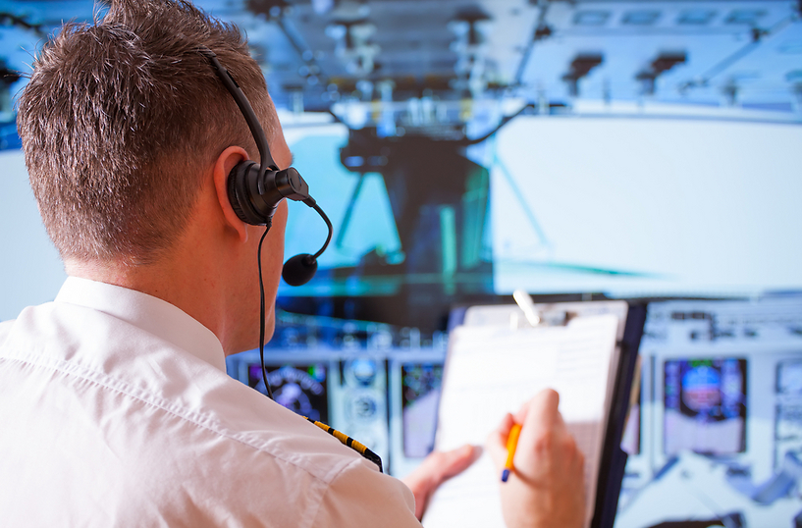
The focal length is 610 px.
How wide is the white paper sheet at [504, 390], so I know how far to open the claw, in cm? 20.1 cm
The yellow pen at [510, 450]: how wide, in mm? 8 mm
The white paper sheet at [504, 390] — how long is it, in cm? 28.4 cm
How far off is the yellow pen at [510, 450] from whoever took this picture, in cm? 56.3 cm
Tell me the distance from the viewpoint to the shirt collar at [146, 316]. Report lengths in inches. 14.4 in
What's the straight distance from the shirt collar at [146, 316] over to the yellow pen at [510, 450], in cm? 35.3 cm
